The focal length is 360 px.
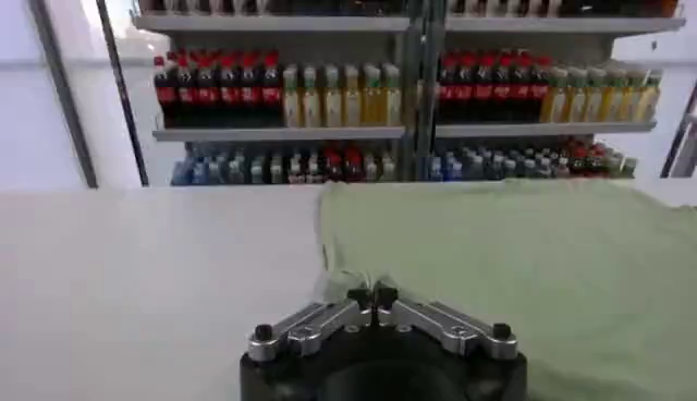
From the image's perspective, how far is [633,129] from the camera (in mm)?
1376

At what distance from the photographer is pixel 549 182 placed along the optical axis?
0.647 m

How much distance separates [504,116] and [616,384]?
4.078 ft

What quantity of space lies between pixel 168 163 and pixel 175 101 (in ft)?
1.895

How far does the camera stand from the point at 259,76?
1.224 metres

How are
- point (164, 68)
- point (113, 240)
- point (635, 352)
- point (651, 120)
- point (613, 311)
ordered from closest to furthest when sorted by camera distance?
point (635, 352) → point (613, 311) → point (113, 240) → point (164, 68) → point (651, 120)

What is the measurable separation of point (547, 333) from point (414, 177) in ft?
3.345

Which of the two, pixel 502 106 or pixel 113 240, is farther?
pixel 502 106

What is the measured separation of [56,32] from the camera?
5.336 feet

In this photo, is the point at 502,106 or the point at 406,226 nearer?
the point at 406,226

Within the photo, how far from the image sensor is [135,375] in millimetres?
280

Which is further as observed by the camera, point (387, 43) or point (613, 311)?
point (387, 43)

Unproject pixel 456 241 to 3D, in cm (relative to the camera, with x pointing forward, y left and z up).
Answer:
(46.3, -13.8, -4.7)

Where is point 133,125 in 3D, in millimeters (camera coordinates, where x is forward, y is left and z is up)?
(1164, 705, 259)

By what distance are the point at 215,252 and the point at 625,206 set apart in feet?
2.003

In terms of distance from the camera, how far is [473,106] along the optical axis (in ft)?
4.348

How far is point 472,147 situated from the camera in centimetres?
153.0

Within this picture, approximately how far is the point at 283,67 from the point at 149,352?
1187 millimetres

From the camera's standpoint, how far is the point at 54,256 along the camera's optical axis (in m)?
0.425

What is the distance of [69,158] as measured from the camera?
1.832 metres

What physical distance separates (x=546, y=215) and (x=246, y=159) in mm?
1146

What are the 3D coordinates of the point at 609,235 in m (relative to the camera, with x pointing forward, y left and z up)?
(0.476, -0.347, -0.041)

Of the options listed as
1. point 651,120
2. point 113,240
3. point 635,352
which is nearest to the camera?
point 635,352
